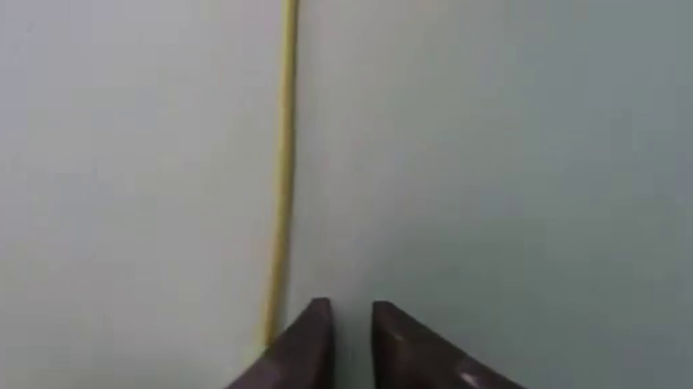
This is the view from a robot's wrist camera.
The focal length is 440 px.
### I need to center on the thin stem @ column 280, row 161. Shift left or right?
left

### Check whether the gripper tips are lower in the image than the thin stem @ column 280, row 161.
yes

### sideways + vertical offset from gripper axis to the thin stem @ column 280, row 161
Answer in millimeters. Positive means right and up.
[-19, 37]

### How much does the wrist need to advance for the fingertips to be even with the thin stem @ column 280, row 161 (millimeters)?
21

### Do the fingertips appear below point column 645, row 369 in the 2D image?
no

